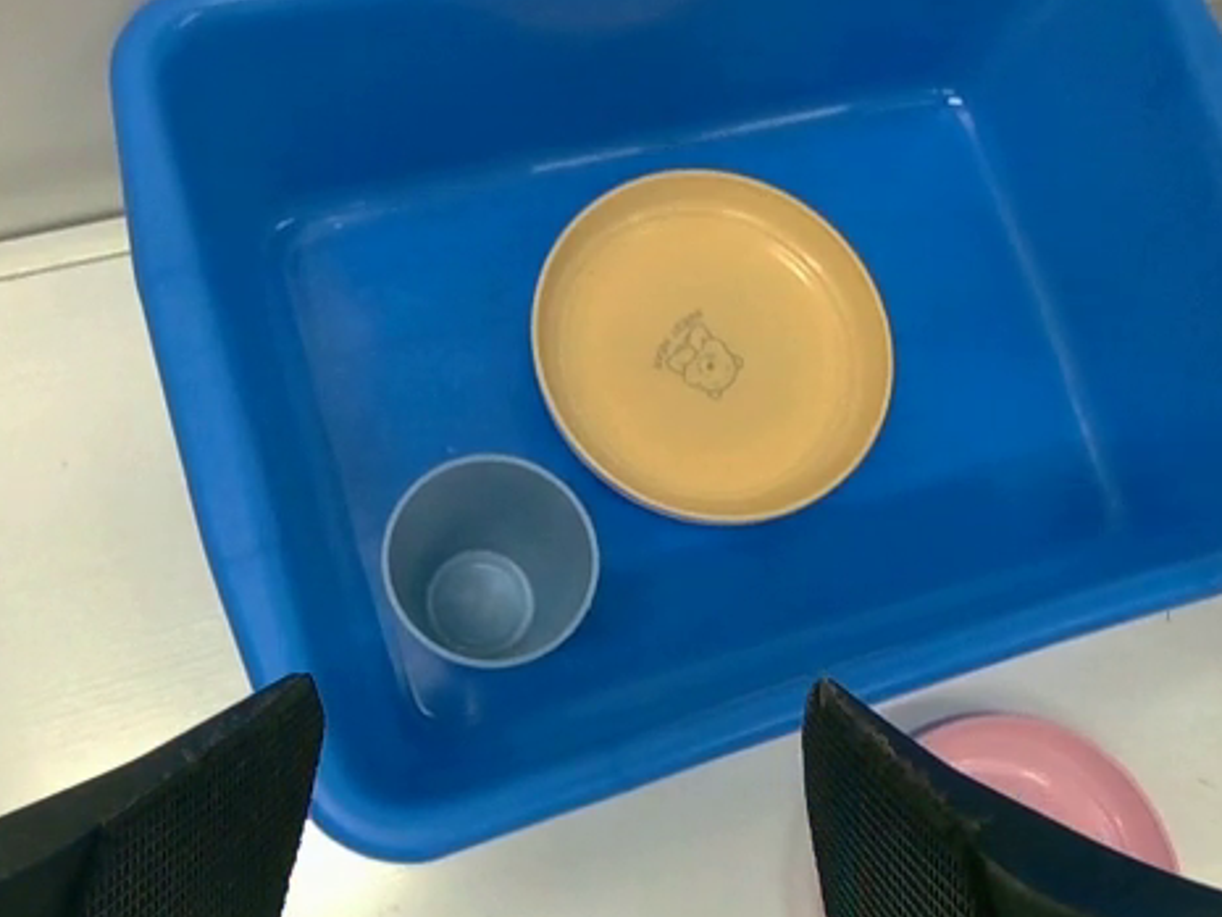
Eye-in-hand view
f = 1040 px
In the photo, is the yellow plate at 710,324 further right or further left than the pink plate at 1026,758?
left
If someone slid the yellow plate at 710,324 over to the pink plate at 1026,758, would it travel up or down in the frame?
down
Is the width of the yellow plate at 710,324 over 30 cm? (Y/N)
N
